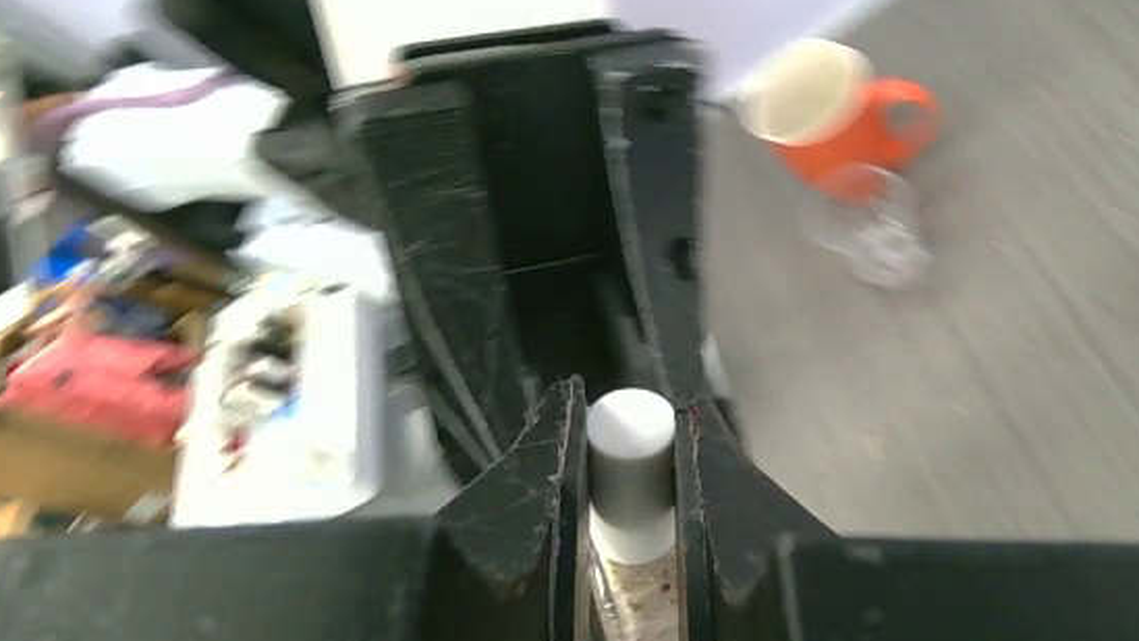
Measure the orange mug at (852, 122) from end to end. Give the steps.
True size: about 11.9 cm
Opposite edges: (778, 55), (902, 168)
Size in pixels = sqrt((902 - 778)^2 + (168 - 55)^2) = 168 px
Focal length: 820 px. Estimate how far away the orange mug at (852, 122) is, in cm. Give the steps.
Depth = focal length * true size / size in pixels = 820 * 11.9 / 168 = 58.1 cm
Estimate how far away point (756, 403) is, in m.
0.586
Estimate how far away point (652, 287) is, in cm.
16.8
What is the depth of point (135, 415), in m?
2.395
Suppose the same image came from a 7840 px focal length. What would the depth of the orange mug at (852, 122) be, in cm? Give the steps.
Depth = focal length * true size / size in pixels = 7840 * 11.9 / 168 = 555.3 cm
